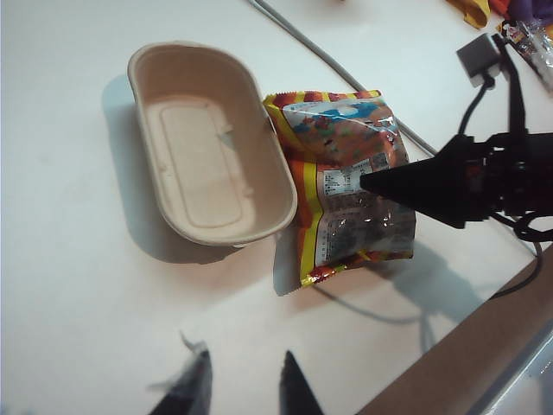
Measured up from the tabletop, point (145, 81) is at 30 millimetres.
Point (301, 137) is 64 millimetres above the tabletop.
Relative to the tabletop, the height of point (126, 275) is 0 millimetres.
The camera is 311 millimetres above the tabletop.
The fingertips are 215 millimetres off the tabletop.
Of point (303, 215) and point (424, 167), point (424, 167) is higher.
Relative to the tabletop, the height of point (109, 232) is 0 millimetres.
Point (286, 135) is 58 millimetres above the tabletop.
